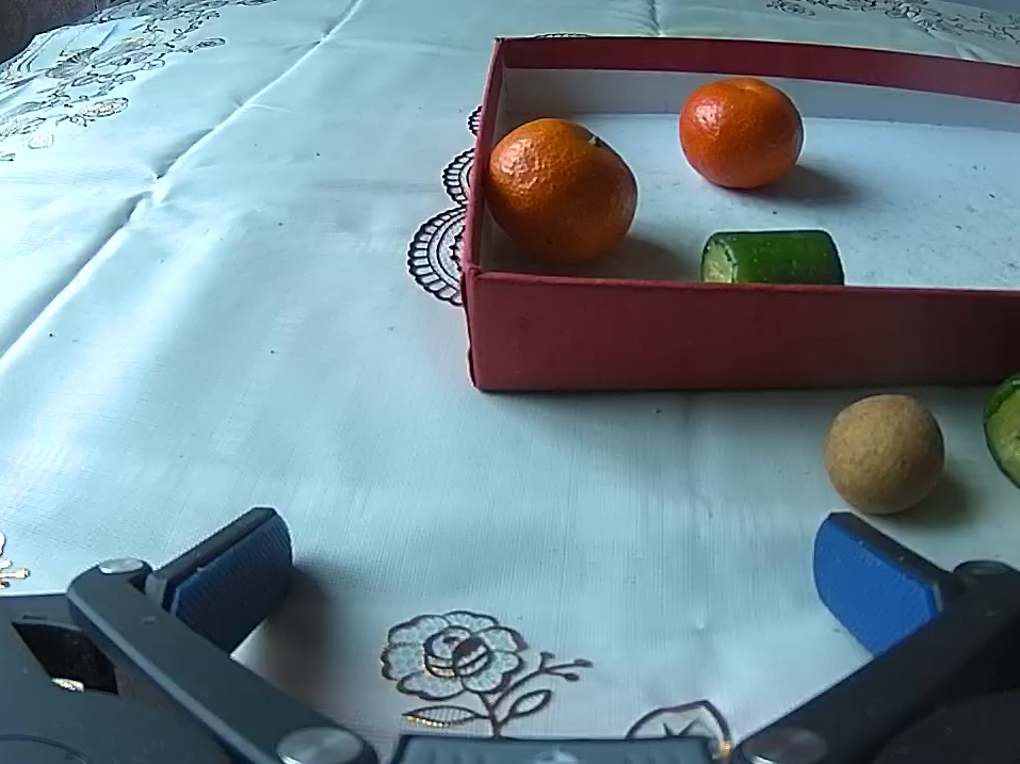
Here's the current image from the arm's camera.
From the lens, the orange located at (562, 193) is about 21.6 cm away.
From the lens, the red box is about 33.5 cm away.
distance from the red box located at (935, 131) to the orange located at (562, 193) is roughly 21.9 cm
